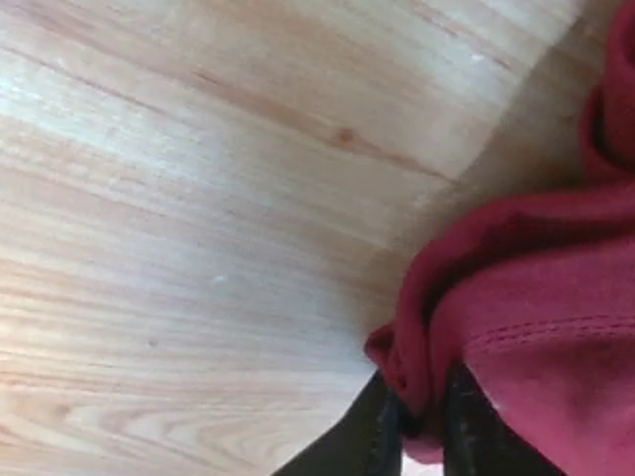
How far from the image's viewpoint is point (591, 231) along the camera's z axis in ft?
0.345

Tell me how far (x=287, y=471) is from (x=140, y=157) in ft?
0.143

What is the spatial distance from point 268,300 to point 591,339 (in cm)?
5.4

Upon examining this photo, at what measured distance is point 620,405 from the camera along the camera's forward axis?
135 millimetres

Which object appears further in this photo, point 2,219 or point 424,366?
point 424,366

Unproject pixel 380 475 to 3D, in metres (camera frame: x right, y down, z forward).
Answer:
(0.008, 0.031, 0.096)

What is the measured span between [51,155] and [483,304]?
0.064 m

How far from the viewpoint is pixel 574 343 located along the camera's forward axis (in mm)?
122

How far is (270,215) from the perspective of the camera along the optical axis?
4.37 inches

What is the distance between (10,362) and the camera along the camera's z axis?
0.132m

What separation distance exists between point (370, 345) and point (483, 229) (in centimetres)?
3.8

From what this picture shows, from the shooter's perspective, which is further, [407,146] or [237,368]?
[237,368]

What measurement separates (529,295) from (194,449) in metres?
0.085

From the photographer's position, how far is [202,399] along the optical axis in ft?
0.484

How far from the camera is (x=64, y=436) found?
153 millimetres

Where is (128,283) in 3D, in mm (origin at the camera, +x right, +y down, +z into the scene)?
(-28, 7, 120)

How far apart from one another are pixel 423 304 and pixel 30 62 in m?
0.065

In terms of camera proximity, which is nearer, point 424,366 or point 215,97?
point 215,97

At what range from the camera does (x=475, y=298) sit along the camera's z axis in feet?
0.381

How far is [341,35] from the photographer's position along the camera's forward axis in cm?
8.9

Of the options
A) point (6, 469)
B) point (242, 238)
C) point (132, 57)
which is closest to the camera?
point (132, 57)

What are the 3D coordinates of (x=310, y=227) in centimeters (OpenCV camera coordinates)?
(-0.1, -0.1, 11.4)

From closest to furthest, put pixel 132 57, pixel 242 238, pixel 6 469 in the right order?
pixel 132 57, pixel 242 238, pixel 6 469
